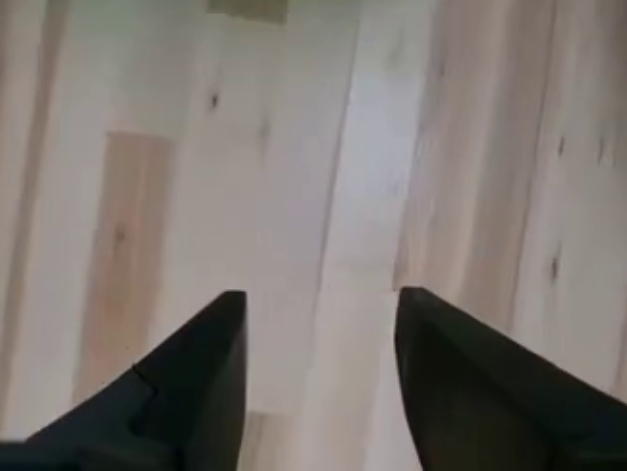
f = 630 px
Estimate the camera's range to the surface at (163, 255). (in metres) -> 0.358
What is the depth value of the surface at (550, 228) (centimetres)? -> 40.9
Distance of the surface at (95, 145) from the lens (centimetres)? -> 34.4
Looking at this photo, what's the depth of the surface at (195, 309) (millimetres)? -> 365
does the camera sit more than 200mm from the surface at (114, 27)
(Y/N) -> Y
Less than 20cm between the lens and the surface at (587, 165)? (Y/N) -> N
